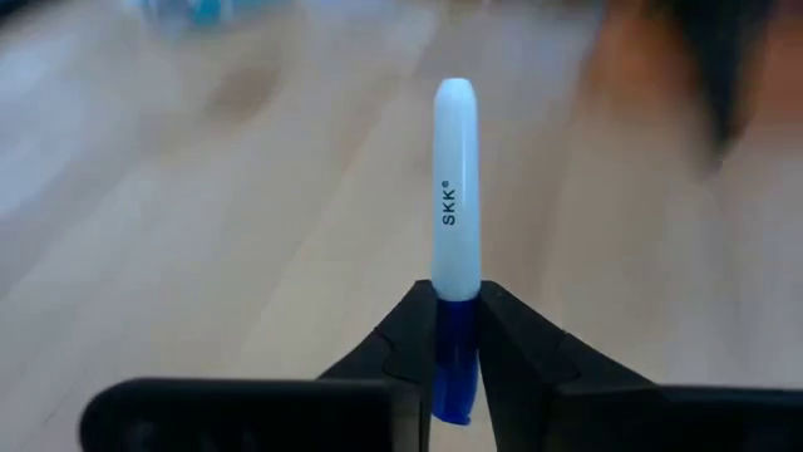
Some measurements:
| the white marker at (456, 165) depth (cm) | 9.6 |
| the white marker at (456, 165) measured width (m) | 0.011 |
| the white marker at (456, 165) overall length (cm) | 5.4 |
